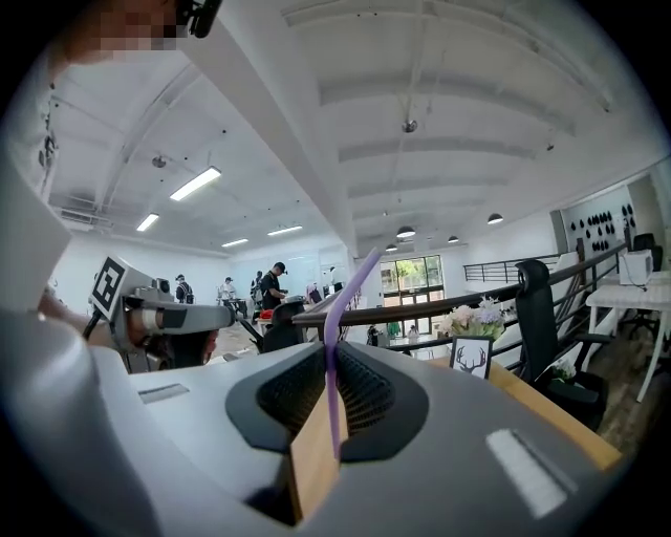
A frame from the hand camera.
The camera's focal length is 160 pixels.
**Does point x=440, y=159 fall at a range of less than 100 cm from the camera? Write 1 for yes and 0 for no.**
0

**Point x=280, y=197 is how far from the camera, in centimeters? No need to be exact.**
About 439 cm.

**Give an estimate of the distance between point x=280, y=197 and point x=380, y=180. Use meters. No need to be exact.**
2.93 m

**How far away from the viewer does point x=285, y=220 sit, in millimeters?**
Point x=285, y=220 sits about 5852 mm away.

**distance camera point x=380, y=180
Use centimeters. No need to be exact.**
401 cm, roughly.

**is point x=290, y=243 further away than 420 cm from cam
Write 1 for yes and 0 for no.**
1

